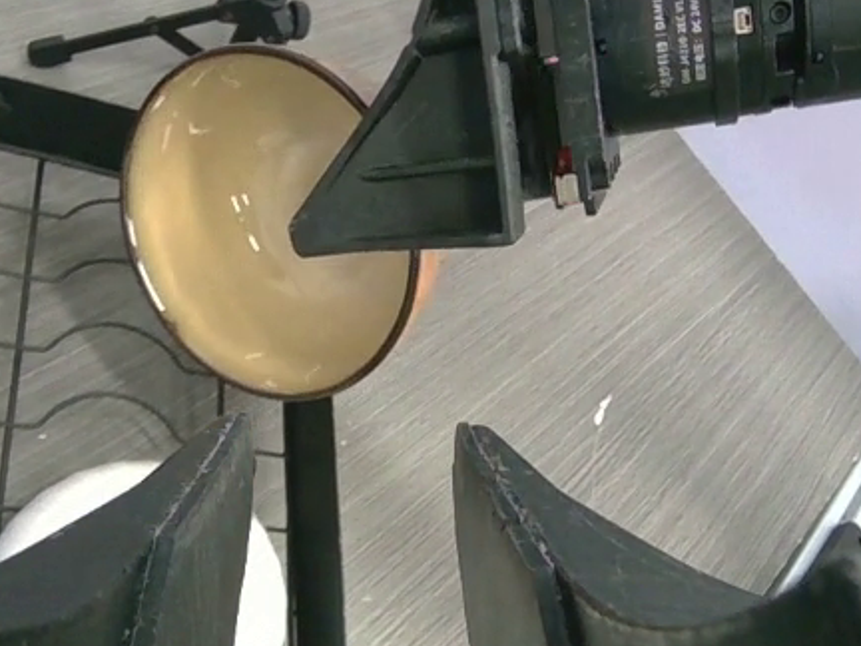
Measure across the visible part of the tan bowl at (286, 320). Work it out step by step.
Actual span: about 13.2 cm
Edges: (202, 53), (324, 395)
Span in the image = sqrt((324 - 202)^2 + (395 - 53)^2) = 363 px
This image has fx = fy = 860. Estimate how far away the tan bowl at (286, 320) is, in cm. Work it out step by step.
Distance from the camera = focal length * actual span / span in the image = 860 * 13.2 / 363 = 31.3 cm
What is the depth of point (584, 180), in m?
0.258
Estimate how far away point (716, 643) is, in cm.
4.4
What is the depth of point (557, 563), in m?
0.083
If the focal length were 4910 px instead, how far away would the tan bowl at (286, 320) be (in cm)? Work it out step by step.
Distance from the camera = focal length * actual span / span in the image = 4910 * 13.2 / 363 = 178.5 cm
